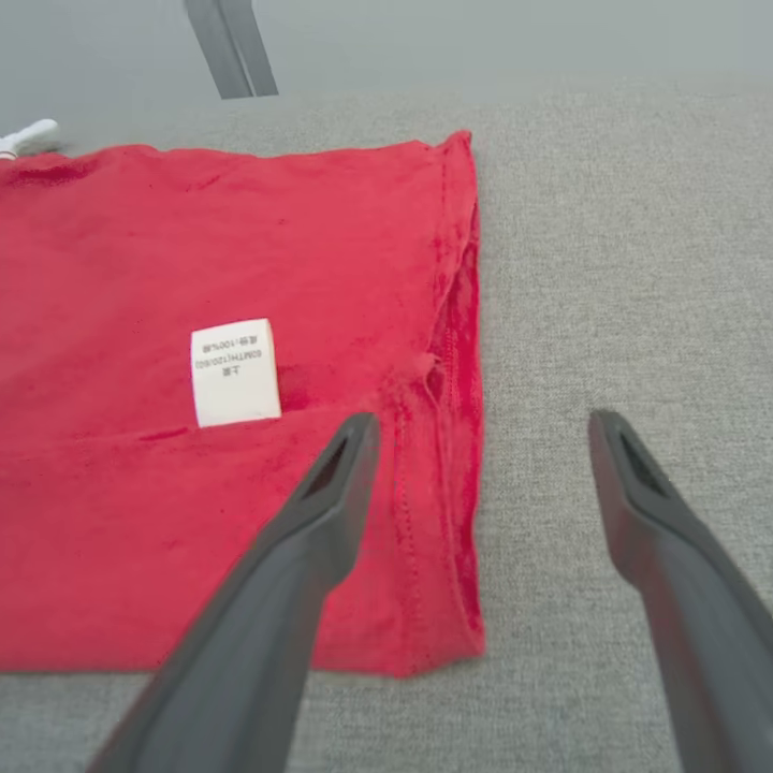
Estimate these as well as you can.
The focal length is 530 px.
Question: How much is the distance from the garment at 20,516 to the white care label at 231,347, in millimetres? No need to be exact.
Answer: 87

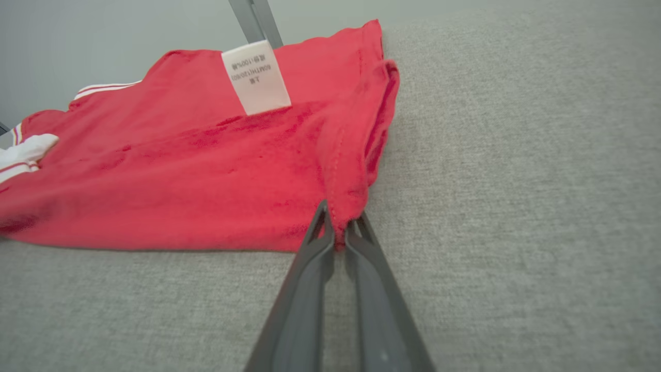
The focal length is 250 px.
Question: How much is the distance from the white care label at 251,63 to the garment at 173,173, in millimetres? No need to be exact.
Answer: 74

